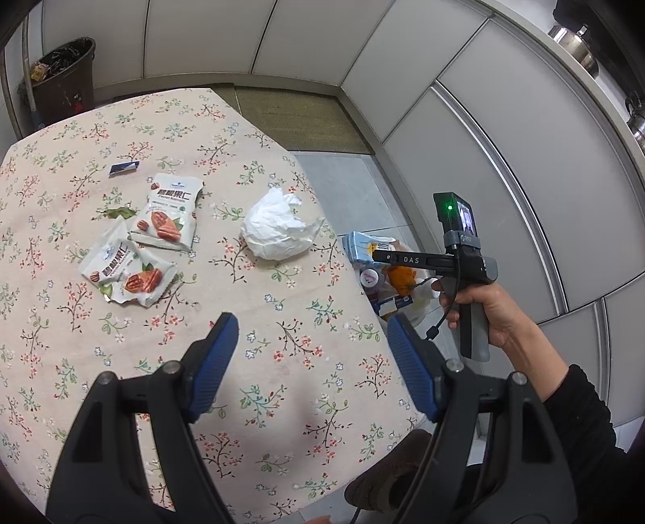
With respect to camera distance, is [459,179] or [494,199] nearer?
[494,199]

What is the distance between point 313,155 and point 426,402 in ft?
2.579

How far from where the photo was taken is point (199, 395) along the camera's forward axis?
0.068 metres

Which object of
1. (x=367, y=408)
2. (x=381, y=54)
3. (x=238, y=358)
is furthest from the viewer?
(x=381, y=54)

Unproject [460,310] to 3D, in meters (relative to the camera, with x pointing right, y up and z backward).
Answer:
(0.178, -0.069, -0.253)

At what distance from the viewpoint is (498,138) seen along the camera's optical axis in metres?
0.432

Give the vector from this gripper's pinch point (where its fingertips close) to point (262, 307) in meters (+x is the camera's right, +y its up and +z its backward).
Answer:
(-0.052, -0.022, -0.122)

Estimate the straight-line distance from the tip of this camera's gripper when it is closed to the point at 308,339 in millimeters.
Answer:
139

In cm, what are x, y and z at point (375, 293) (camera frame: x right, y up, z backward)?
(10.9, -6.7, -41.1)

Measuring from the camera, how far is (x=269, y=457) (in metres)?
0.185

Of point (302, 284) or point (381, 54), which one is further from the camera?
point (381, 54)

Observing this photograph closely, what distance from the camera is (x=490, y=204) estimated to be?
0.498 m

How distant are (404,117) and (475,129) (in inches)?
10.19

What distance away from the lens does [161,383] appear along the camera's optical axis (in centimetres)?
6.2

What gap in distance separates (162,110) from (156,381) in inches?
16.53

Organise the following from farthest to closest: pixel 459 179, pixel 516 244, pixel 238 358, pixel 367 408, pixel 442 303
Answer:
pixel 459 179 > pixel 516 244 > pixel 442 303 > pixel 367 408 > pixel 238 358

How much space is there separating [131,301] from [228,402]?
0.457 ft

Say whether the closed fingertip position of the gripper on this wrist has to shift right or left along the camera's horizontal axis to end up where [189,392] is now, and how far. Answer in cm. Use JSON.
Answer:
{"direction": "left", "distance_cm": 3.9}

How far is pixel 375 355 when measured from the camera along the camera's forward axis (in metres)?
0.276

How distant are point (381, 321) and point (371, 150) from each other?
29.03 inches

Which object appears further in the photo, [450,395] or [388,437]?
[388,437]

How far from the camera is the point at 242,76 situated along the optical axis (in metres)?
0.724

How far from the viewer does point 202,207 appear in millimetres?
271

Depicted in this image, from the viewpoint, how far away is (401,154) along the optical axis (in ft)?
2.401

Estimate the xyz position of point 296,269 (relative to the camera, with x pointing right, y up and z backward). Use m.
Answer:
(-0.018, -0.018, -0.286)

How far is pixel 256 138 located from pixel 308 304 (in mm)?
259

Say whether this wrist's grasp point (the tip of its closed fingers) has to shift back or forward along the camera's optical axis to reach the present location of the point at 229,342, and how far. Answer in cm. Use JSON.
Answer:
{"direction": "back", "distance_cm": 2.5}
